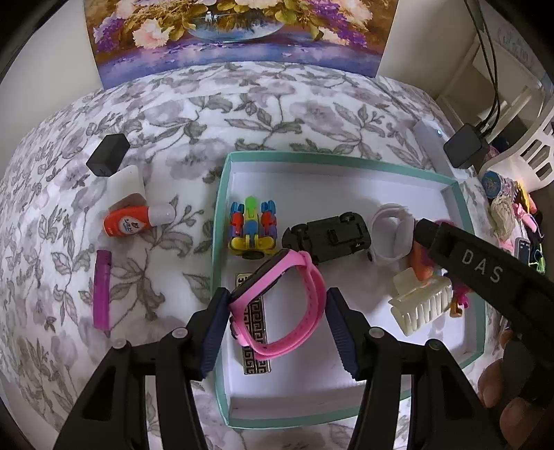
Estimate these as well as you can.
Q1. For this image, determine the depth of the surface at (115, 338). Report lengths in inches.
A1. 5.7 in.

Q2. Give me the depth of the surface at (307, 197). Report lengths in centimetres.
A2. 20.1 cm.

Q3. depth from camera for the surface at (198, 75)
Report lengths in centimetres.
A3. 26.7 cm.

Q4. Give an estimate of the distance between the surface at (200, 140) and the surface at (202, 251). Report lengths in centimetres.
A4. 13.3 cm.

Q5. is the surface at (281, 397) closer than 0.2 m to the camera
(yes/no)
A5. Yes.

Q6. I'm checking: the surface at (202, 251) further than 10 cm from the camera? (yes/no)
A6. Yes.

